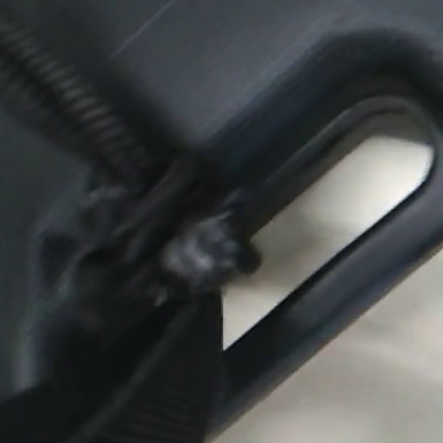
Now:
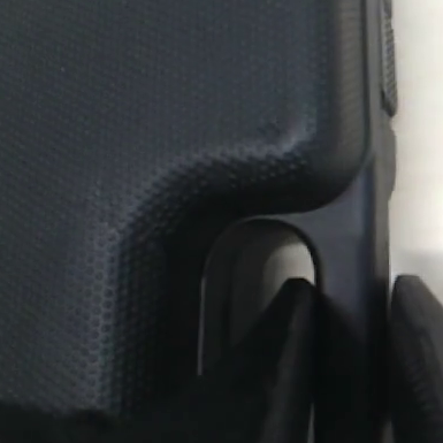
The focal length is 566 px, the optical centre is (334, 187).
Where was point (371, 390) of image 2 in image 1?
on the gripper
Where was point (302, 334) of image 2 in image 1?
on the gripper
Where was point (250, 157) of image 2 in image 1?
moved
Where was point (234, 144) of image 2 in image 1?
moved
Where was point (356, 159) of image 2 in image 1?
moved
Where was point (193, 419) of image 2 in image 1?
on the gripper
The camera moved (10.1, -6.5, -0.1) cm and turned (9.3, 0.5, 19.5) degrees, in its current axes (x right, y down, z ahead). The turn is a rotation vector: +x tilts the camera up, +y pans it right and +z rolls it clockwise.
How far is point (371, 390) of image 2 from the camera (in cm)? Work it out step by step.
In image 1: it moves with the camera, so can't triangulate
Depth ≈ 9.9 cm
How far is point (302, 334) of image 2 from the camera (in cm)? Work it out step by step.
In image 1: it moves with the camera, so can't triangulate
Depth ≈ 9.4 cm
